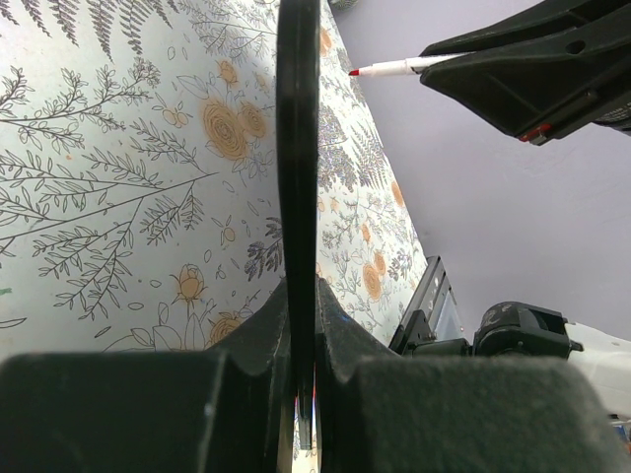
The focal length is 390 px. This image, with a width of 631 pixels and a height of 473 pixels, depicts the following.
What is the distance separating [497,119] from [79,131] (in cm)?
24.6

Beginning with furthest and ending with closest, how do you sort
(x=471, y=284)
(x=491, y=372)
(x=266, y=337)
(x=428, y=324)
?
(x=471, y=284), (x=428, y=324), (x=266, y=337), (x=491, y=372)

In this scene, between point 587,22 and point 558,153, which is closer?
point 587,22

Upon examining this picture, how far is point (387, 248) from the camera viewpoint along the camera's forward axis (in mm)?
475

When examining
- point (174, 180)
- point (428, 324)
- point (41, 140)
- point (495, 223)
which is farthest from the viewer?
point (495, 223)

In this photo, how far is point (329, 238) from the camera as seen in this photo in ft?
1.154

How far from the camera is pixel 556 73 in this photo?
0.222 metres

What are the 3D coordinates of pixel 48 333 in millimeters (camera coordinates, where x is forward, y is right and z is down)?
(141, -95, 34)

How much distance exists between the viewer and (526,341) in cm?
32.9

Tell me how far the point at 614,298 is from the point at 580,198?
163mm

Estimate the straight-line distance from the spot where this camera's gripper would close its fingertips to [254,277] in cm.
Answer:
10.4

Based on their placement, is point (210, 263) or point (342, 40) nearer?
point (210, 263)

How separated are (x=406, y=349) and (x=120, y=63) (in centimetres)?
36.3

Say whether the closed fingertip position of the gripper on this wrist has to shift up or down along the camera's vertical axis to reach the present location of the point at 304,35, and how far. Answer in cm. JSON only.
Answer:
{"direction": "up", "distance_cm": 4.8}

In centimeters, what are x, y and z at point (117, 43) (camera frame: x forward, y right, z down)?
(20.8, -10.3, -10.7)

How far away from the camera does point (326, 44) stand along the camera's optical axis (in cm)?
50.5

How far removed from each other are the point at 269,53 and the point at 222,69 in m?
0.092

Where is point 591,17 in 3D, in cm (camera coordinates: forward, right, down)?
(21.8, 16.1, -12.7)

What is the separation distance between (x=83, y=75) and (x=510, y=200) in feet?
1.927

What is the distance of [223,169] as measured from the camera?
252mm

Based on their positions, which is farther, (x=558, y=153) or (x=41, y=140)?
(x=558, y=153)

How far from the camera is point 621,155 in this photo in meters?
0.518

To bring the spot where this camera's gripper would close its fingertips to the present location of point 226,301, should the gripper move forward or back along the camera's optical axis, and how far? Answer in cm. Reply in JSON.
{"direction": "forward", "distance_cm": 7.2}

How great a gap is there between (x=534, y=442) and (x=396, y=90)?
64.9cm

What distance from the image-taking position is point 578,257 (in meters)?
0.577

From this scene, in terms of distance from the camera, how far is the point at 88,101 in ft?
0.599

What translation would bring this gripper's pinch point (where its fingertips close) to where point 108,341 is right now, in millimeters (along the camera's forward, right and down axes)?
(9, -81, 24)
